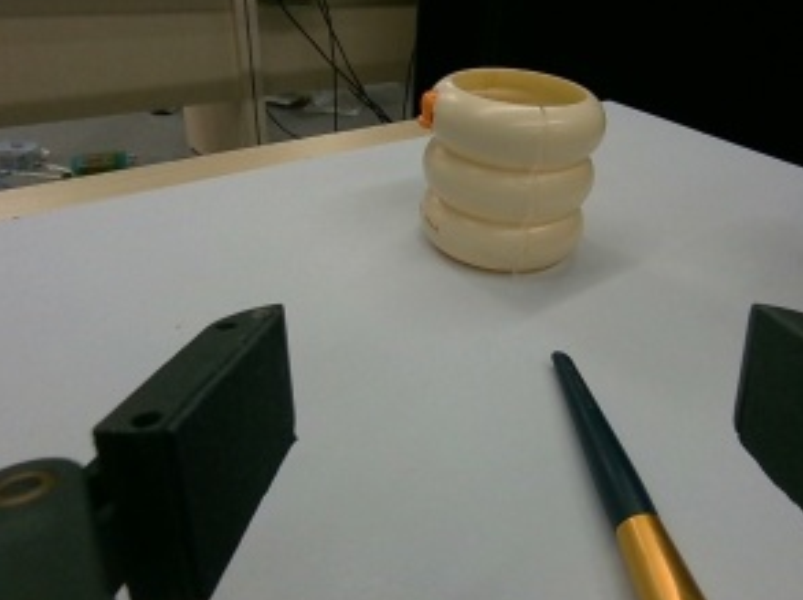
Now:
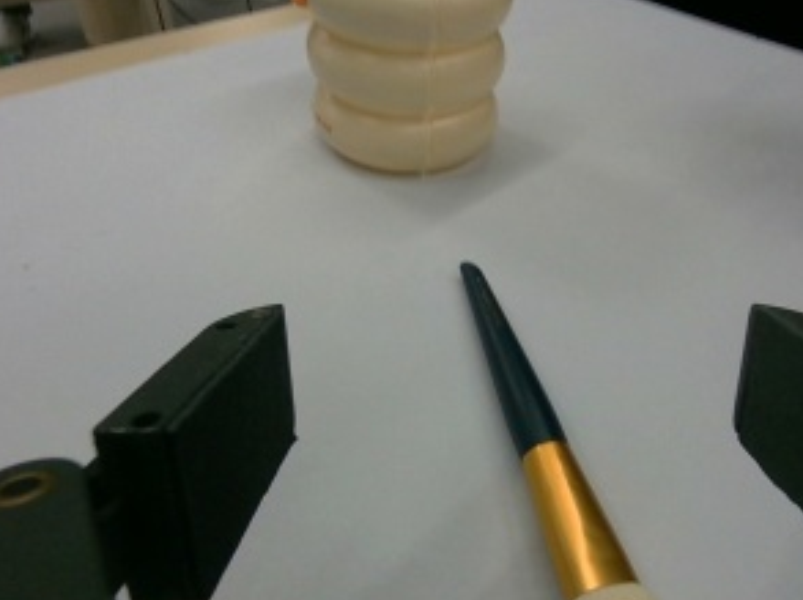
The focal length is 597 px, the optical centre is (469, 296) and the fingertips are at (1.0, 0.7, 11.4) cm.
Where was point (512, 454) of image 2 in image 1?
[601, 517]
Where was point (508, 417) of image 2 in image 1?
[599, 488]
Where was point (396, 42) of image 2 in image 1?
[503, 160]
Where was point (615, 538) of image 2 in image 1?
out of view
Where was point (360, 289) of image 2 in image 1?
[460, 368]
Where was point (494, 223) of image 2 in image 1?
[581, 319]
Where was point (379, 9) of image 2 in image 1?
[493, 132]
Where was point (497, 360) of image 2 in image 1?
[590, 440]
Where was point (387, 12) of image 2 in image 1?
[500, 135]
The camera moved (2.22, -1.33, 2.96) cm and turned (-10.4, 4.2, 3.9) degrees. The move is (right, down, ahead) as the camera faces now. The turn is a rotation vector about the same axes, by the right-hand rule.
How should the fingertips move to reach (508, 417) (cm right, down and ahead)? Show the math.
In image 1: (599, 488)
Lens distortion: small
With the camera's turn undone = (599, 488) rotated by (10.4, -4.2, -3.9) degrees = (558, 365)
Shift in y = 365 - 417 = -52 px
Pixels from centre = 365 - 296 = 69 px
Depth = (focal length * move down - pixels from centre * move ahead) / shift = (597 * (-1.33) - 69 * 2.96) / (-52) = (-794.01 - 204.24) / (-52) = -998.25 / (-52) = 19.2 cm
Right of the camera = (x - centre x) * depth / focal length = (508 - 469) * 19.2 / 597 = 1.3 cm
Down from the camera = (y - centre y) * depth / focal length = (417 - 296) * 19.2 / 597 = 3.9 cm
From the fingertips = (right, down, depth) - fingertips = (1.3, 3.9, 19.2) - (1.0, 0.7, 11.4) = (0.3, 3.2, 7.8) cm
Between the fingers? no
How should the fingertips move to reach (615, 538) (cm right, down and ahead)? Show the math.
In image 1: out of view, so can't triangulate
Depth by eye ~ 16.8 cm
Right of the camera = (x - centre x) * depth / focal length = (615 - 469) * 16.8 / 597 = 4.1 cm
Down from the camera = (y - centre y) * depth / focal length = (538 - 296) * 16.8 / 597 = 6.8 cm
From the fingertips = (right, down, depth) - fingertips = (4.1, 6.8, 16.8) - (1.0, 0.7, 11.4) = (3.1, 6.1, 5.4) cm
Between the fingers? no
